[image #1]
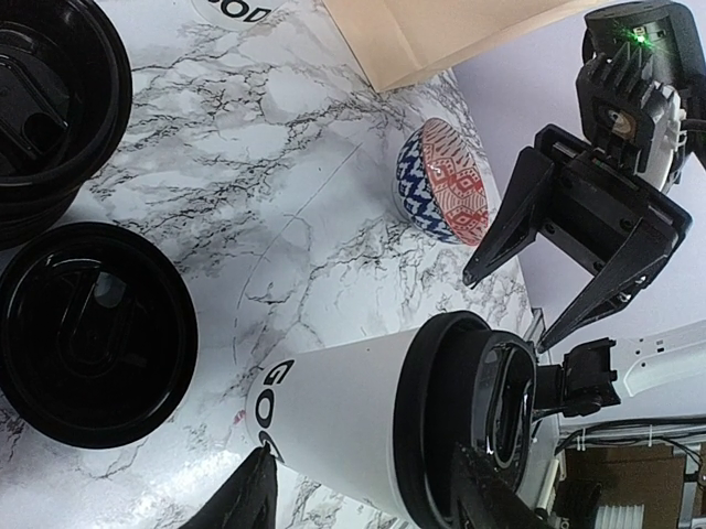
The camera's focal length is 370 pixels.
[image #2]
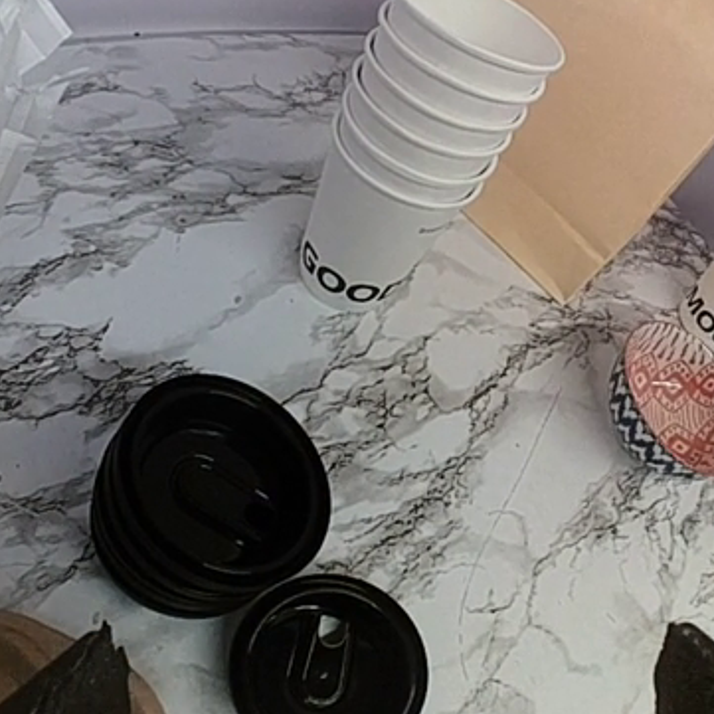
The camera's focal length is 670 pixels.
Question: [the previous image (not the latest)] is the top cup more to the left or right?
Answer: left

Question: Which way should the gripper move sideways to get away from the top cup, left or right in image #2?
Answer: left

